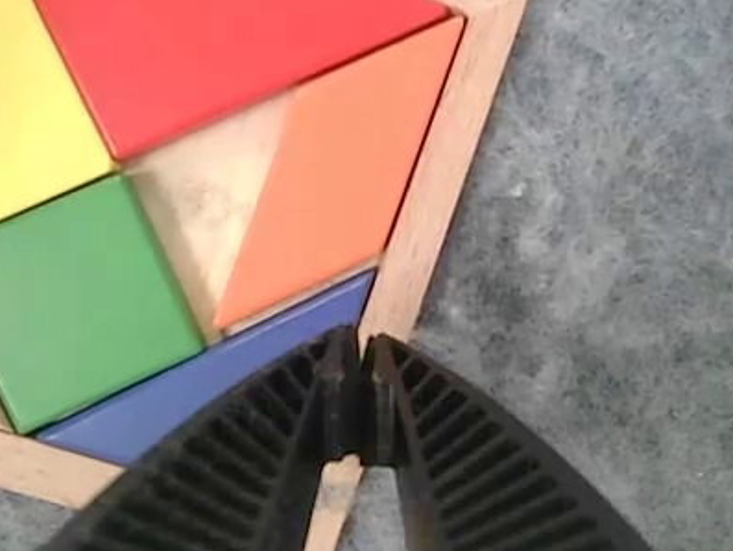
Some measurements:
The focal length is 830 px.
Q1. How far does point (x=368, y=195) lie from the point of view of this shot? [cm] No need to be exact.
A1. 16 cm

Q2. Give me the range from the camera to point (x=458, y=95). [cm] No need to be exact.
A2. 16 cm

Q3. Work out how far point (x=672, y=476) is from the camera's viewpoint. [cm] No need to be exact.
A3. 18 cm

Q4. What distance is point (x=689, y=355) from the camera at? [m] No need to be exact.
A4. 0.17 m

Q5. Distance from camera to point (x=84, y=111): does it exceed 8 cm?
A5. yes

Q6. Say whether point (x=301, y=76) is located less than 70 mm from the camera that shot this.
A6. no

